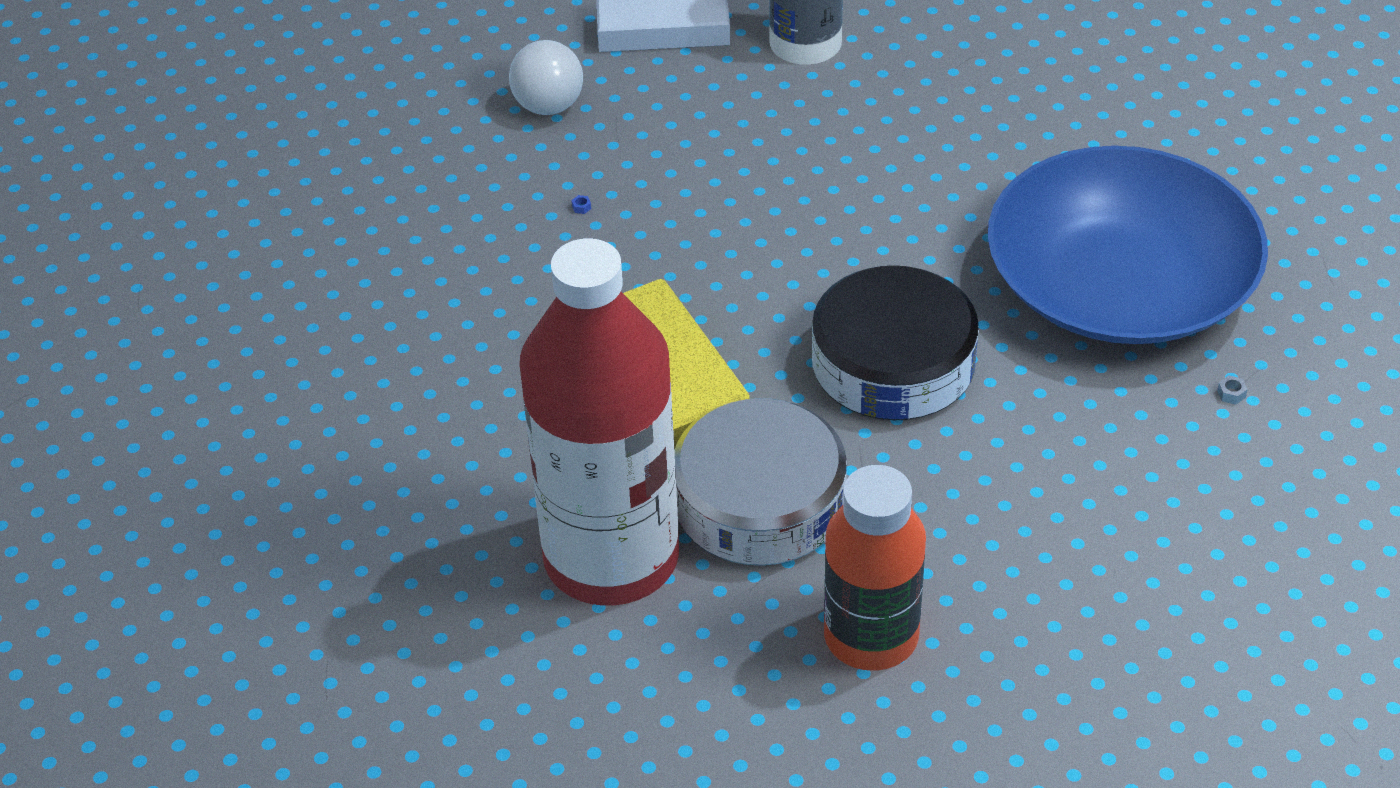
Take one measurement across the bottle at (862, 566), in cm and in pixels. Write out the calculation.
Real size: about 4.4 cm
Endpoints: (825, 565), (923, 570)
Size in the image = sqrt((923 - 825)^2 + (570 - 565)^2) = 98 px
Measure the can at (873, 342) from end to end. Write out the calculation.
Real size: about 8.3 cm
Endpoints: (812, 342), (976, 342)
Size in the image = 976 - 812 = 164 px
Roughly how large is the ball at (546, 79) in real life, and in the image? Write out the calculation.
Real size: about 4.2 cm
Endpoints: (546, 40), (546, 114)
Size in the image = 114 - 40 = 74 px
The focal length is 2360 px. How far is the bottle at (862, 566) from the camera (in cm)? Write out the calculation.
Depth = focal length * real size / size in the image = 2360 * 4.4 / 98 = 106.0 cm
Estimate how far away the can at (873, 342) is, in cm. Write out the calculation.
Depth = focal length * real size / size in the image = 2360 * 8.3 / 164 = 119.4 cm
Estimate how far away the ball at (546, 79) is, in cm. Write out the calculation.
Depth = focal length * real size / size in the image = 2360 * 4.2 / 74 = 133.9 cm
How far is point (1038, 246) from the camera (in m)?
1.281
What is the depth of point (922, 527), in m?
1.064
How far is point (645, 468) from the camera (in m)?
1.071
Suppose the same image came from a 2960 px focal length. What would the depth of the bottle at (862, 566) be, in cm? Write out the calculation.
Depth = focal length * real size / size in the image = 2960 * 4.4 / 98 = 132.9 cm
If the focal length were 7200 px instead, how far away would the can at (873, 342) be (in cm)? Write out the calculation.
Depth = focal length * real size / size in the image = 7200 * 8.3 / 164 = 364.4 cm
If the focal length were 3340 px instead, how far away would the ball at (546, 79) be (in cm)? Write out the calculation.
Depth = focal length * real size / size in the image = 3340 * 4.2 / 74 = 189.6 cm
